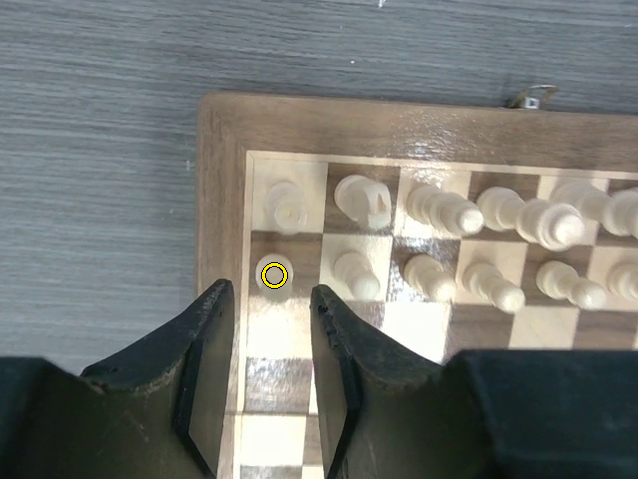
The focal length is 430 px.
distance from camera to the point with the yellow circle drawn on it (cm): 18.7
